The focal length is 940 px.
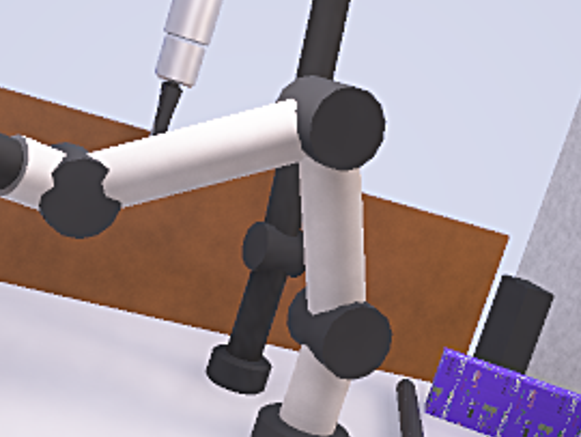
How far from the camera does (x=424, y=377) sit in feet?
5.364

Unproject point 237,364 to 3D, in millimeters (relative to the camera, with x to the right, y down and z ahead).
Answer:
(-58, 162, 1035)

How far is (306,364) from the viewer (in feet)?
2.902

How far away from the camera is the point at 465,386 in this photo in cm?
118.5

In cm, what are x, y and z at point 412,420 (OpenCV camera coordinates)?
(13.7, 22.8, 106.1)

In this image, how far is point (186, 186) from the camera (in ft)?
2.742

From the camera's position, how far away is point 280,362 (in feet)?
3.979

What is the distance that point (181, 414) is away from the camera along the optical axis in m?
0.926

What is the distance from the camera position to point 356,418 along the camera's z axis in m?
1.086

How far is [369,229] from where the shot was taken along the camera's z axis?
1.551 m
